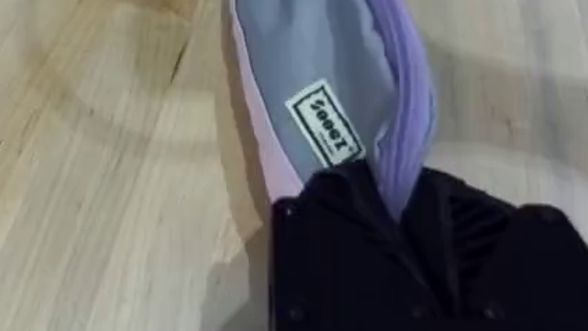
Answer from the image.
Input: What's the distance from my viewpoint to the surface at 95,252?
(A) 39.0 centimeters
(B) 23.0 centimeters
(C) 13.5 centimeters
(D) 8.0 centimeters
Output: B
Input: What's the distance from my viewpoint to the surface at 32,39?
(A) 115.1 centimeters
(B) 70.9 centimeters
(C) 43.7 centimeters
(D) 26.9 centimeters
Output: D
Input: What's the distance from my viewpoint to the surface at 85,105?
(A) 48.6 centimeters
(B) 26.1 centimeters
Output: B
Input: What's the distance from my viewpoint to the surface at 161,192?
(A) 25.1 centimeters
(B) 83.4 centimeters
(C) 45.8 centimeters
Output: A
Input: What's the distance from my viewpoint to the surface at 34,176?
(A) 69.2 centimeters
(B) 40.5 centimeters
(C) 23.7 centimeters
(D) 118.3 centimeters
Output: C
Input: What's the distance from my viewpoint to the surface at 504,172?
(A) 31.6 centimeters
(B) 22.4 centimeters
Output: A
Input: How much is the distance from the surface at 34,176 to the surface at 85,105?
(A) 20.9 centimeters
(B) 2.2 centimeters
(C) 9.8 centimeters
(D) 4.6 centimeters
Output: D
